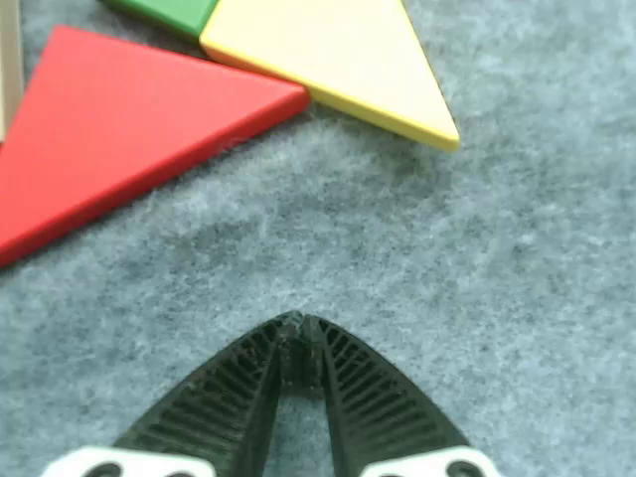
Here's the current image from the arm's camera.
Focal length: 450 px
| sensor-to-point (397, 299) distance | 11.7 cm |
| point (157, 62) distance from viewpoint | 11.1 cm |
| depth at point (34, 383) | 12.0 cm |
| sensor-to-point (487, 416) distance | 11.7 cm |
